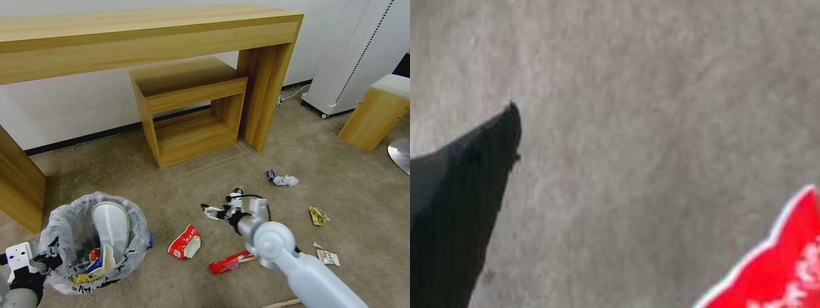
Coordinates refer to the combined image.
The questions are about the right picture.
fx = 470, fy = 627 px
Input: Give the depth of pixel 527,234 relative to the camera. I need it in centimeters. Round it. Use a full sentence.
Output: Along the camera's viewing axis, pixel 527,234 is 52 cm out.
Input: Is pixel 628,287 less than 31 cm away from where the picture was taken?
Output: No.
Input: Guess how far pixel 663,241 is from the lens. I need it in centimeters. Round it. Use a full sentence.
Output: Measured from the camera, pixel 663,241 is 41 cm away.
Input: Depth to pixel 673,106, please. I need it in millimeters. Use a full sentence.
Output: Pixel 673,106 appears at a camera distance of 445 mm.
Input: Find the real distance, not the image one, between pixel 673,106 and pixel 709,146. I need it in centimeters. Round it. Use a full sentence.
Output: The straight-line distance between pixel 673,106 and pixel 709,146 is 5 cm.
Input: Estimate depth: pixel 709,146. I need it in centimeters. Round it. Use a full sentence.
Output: The camera is separated from pixel 709,146 by 41 cm.
